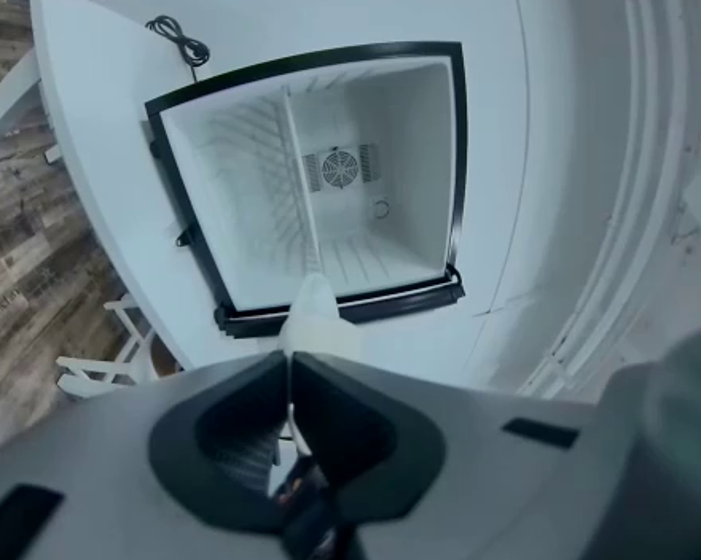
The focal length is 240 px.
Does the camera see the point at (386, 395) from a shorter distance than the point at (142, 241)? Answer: Yes.
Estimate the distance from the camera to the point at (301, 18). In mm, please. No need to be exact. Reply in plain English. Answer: The point at (301, 18) appears at a camera distance of 362mm.
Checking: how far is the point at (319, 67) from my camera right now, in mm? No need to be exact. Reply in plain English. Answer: The photo places the point at (319, 67) at a depth of 227mm.
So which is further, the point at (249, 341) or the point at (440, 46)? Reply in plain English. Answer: For the point at (249, 341) versus the point at (440, 46), the deeper object is the point at (249, 341).
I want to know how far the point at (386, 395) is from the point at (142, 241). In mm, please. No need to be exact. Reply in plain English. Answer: Between the point at (386, 395) and the point at (142, 241), the distance is 324mm.
